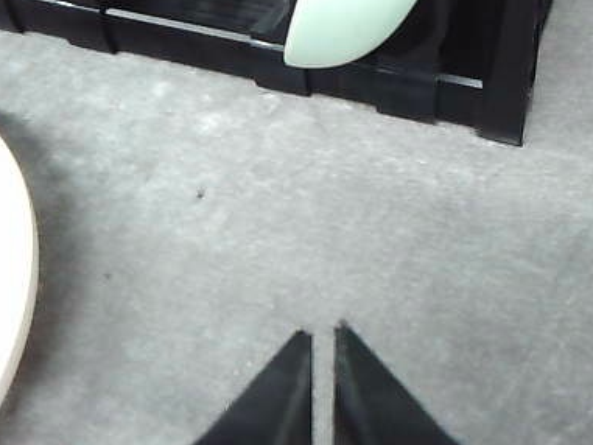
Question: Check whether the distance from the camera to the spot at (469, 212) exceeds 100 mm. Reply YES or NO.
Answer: YES

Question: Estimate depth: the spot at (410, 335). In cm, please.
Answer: It's roughly 22.4 cm from the lens.

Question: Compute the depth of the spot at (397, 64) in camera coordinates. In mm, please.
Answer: The camera is 242 mm from the spot at (397, 64).

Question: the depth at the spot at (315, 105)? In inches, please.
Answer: It's about 10.7 in away.

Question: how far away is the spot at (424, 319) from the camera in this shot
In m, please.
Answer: Roughly 0.225 m.

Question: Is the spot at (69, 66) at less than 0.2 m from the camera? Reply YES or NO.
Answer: NO

